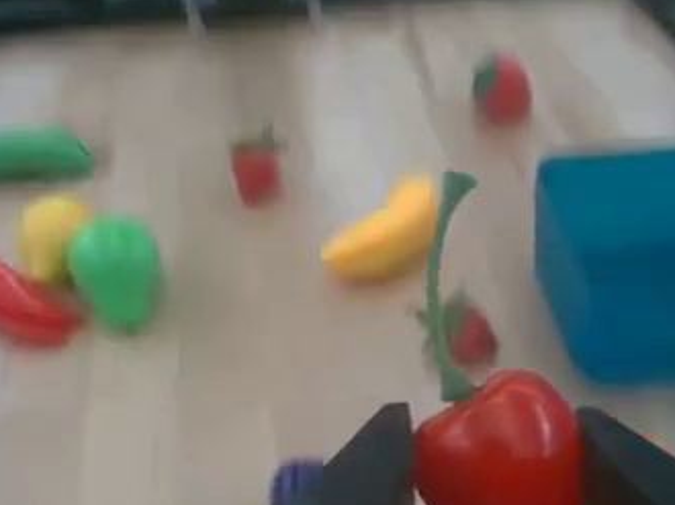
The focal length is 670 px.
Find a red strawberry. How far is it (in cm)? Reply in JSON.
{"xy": [500, 86], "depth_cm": 49.0}
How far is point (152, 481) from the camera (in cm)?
31.8
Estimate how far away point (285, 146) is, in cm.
48.9
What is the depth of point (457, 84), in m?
0.549
